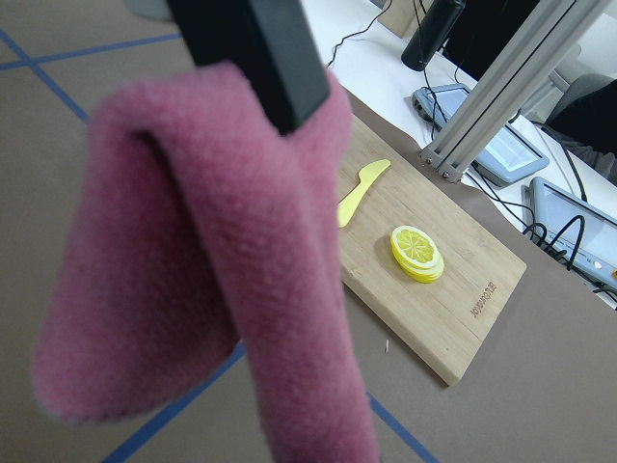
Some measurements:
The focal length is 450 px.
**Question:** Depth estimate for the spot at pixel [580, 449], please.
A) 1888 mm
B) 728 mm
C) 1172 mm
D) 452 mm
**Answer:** D

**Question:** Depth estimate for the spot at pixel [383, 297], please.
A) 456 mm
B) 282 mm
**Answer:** A

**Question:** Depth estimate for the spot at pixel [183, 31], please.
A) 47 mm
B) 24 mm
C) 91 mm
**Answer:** C

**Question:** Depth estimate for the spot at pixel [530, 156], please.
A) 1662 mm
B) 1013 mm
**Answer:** B

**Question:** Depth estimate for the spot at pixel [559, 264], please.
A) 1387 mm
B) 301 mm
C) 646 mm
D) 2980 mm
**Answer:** C

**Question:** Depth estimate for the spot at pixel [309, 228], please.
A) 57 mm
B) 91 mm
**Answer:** B

